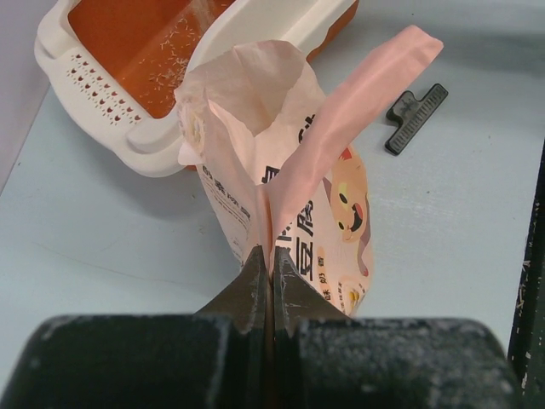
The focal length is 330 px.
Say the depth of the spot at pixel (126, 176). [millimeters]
472 millimeters.
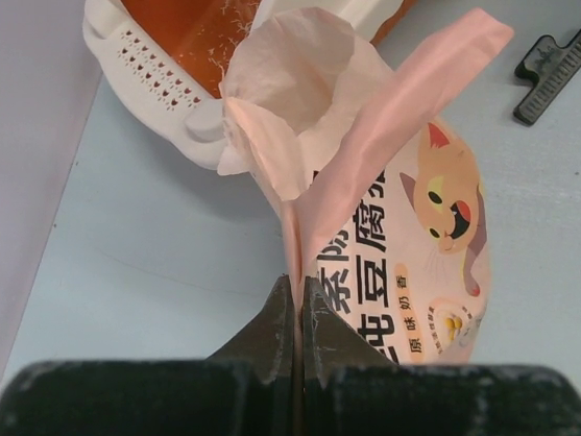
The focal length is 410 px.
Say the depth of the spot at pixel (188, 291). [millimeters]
468 millimeters.
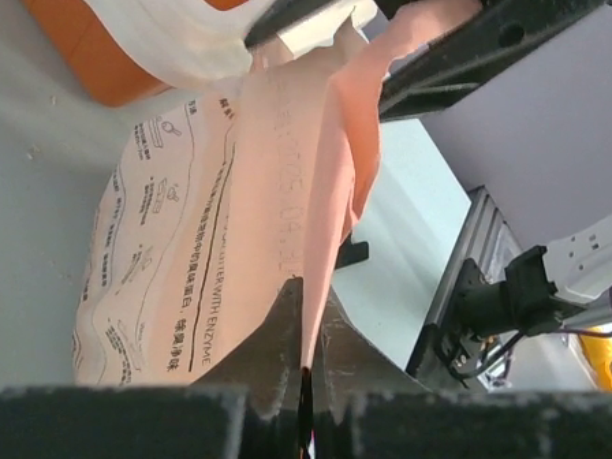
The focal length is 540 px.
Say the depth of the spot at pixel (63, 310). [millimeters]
324 millimeters.
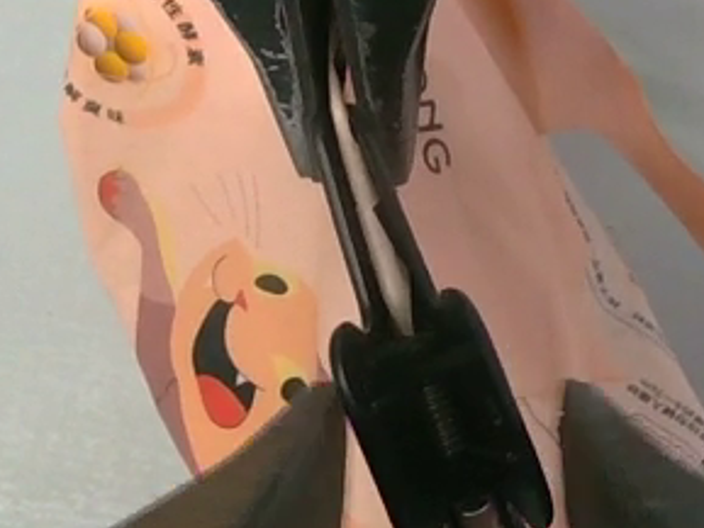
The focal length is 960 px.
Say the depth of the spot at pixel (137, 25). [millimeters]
206 millimeters.
